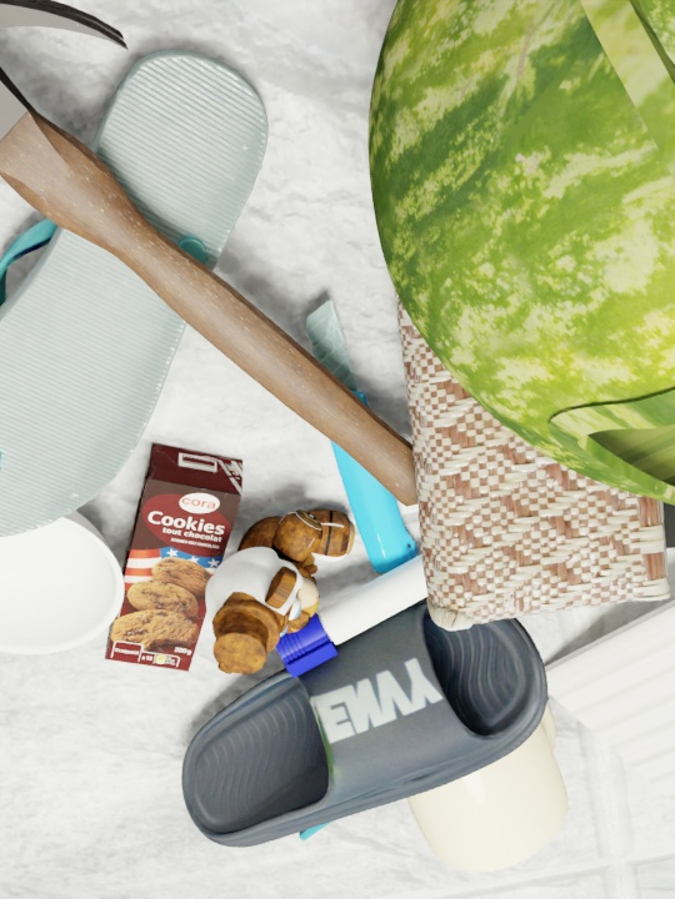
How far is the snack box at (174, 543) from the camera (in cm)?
66.0
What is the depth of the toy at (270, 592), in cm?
62.9
